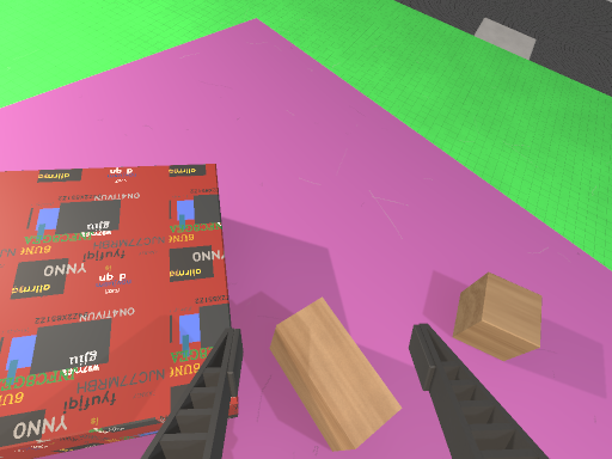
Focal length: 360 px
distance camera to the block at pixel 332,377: 176 millimeters
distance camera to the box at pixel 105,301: 166 millimeters
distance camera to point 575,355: 255 millimeters
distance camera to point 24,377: 145 millimeters
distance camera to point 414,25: 480 millimeters
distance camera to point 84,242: 180 millimeters
